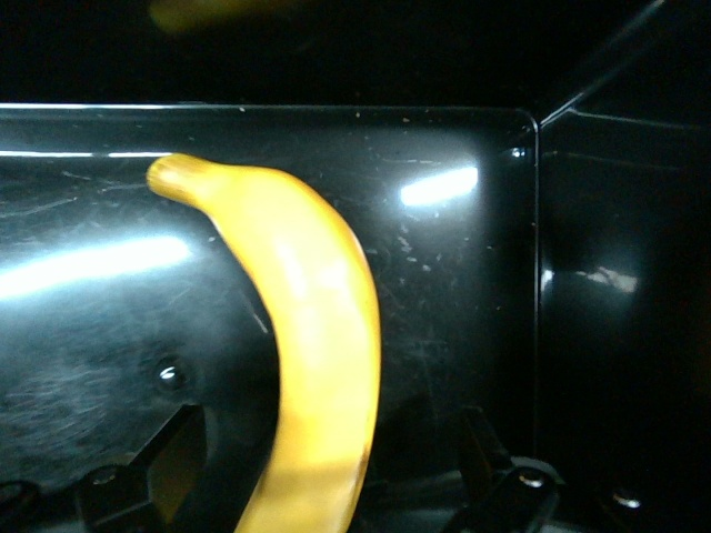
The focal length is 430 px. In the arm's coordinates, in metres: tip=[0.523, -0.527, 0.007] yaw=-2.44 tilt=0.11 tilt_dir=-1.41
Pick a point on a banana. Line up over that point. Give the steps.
Banana: at (300, 252)
Where the gripper would land: (332, 433)
Gap right in the image: about -0.009 m
Gap up in the image: about 0.069 m
Image right, in the arm's axes = (cos(yaw), sin(yaw)) = (cos(-2.44), sin(-2.44)) = (-0.764, -0.645)
Image up, in the arm's axes = (-sin(yaw), cos(yaw)) = (0.645, -0.764)
Move = gap right * image right + gap up * image up = -0.009 * (-0.764, -0.645) + 0.069 * (0.645, -0.764) = (0.051, -0.047) m
Goal = tip + move = (0.523, -0.527) + (0.051, -0.047) = (0.574, -0.574) m
Distance to move = sqrt(0.051^2 + (-0.047)^2) = 0.069 m
Lined up before moving (within 0.02 m)? 0.069 >= 0.02, so no
